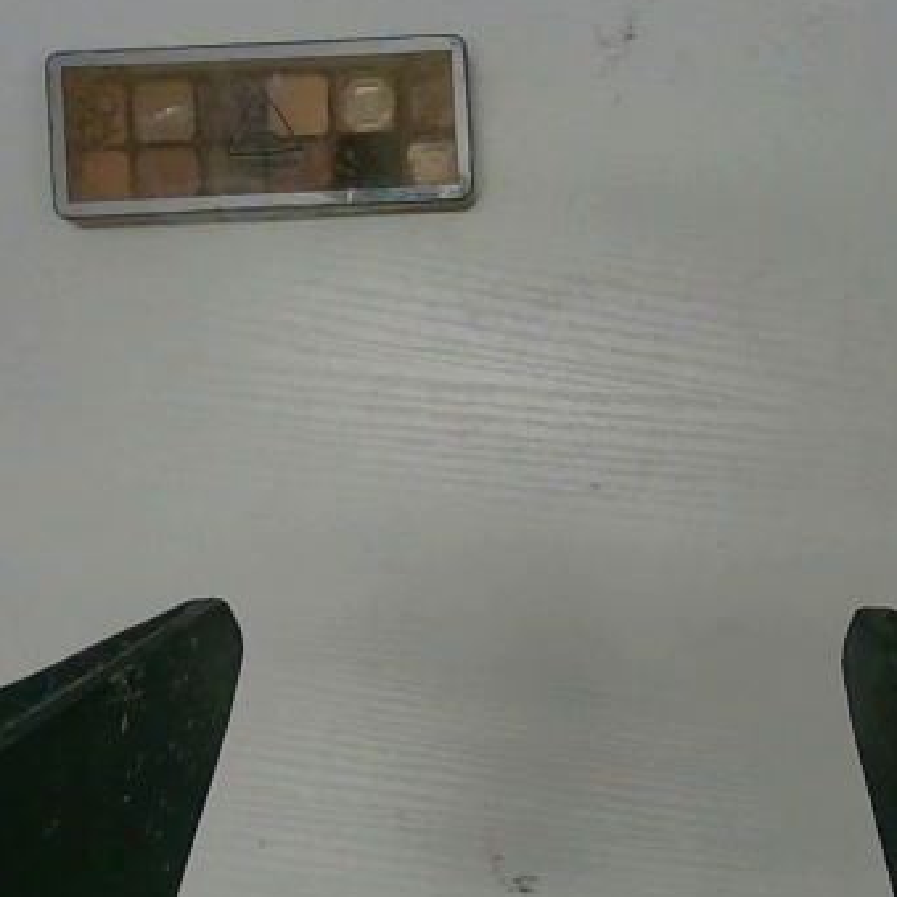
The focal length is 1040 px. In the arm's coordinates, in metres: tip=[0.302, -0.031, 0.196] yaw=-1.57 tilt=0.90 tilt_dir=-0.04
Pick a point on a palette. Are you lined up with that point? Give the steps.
Palette: at (260, 128)
Where the gripper would land if it went straight down: (532, 570)
Gap right in the image ≈ -0.083 m
Gap up in the image ≈ 0.135 m
Image right, in the arm's axes = (cos(yaw), sin(yaw)) = (cos(-1.57), sin(-1.57)) = (0.001, -1.000)
Image up, in the arm's axes = (-sin(yaw), cos(yaw)) = (1.000, 0.001)
Move = gap right × image right + gap up × image up = -0.083 × (0.001, -1.000) + 0.135 × (1.000, 0.001) = (0.135, 0.083) m
Target = tip + move = (0.302, -0.031) + (0.135, 0.083) = (0.437, 0.052) m
Length of the move = √(0.135² + 0.083²) = 0.158 m
Lined up (within 0.02 m)? 0.158 ≥ 0.02, so no
